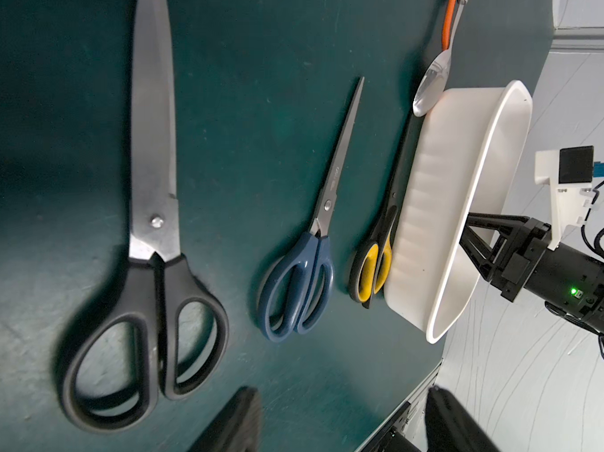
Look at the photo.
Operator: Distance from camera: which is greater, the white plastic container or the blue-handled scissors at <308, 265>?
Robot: the white plastic container
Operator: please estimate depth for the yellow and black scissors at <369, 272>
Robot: The yellow and black scissors at <369, 272> sits about 0.267 m away.
